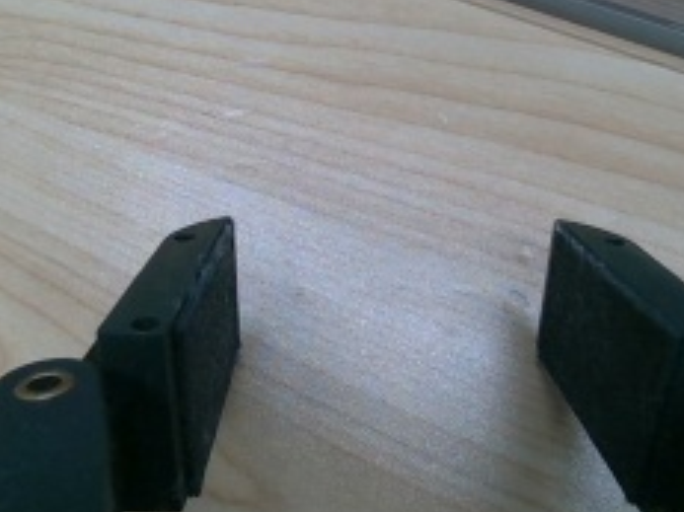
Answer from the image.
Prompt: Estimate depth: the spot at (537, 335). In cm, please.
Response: 10.9 cm.

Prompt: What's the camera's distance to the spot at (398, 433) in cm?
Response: 10.1 cm.

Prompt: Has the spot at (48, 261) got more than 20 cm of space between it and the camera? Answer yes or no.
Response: No.

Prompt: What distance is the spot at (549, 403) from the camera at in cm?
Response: 10.3 cm.

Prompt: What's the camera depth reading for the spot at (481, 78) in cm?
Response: 13.7 cm.

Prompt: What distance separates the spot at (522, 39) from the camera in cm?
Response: 14.2 cm.

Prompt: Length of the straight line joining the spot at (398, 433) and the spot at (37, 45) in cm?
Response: 11.4 cm.

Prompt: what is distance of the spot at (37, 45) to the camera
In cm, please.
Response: 14.1 cm.

